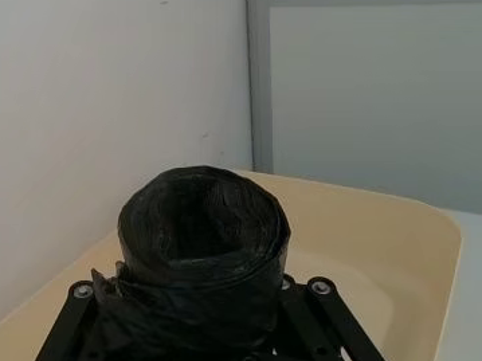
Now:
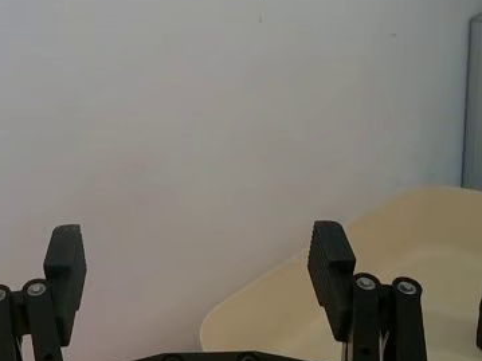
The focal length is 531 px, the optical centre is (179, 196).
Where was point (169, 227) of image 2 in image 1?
out of view
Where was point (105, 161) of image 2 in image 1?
out of view
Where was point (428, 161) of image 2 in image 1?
[217, 139]
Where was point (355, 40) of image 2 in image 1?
[118, 5]
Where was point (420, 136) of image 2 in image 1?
[205, 112]
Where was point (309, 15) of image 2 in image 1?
out of view
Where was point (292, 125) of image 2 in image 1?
[47, 108]
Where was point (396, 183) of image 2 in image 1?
[184, 165]
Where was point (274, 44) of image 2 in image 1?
[8, 6]
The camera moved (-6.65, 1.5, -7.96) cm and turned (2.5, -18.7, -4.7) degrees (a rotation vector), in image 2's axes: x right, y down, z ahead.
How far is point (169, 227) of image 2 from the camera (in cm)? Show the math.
Match in image 1: out of view, so can't triangulate
Depth by eye ≈ 45.4 cm
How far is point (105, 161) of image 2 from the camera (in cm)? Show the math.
Match in image 1: out of view, so can't triangulate
Depth by eye ≈ 39.6 cm
